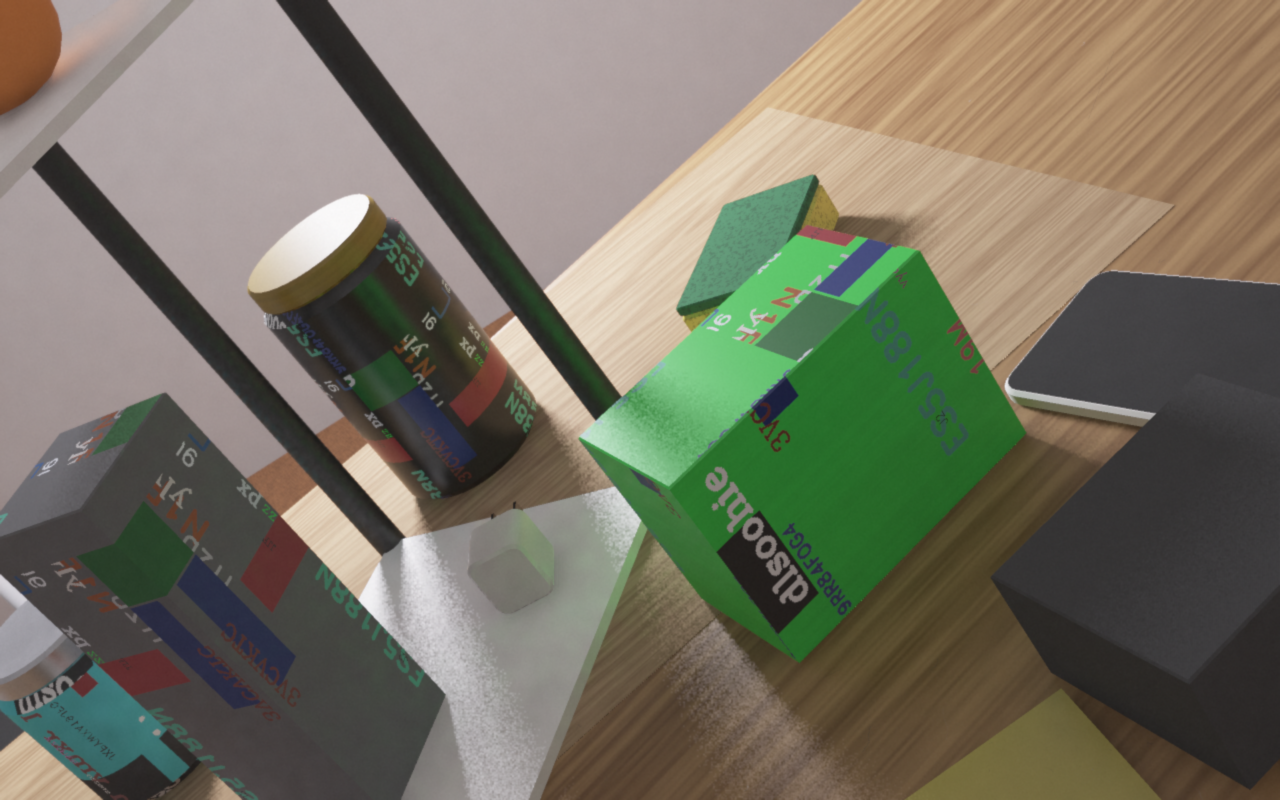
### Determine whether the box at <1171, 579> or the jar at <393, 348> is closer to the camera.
box

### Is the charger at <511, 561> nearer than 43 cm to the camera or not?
no

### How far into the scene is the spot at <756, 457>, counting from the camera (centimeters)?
58.0

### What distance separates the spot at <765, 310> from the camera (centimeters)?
62.3

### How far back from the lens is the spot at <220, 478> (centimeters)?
64.0

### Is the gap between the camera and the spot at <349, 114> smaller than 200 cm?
no

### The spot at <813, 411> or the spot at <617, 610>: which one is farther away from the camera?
spot at <617, 610>

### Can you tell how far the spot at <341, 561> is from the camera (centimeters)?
88.3

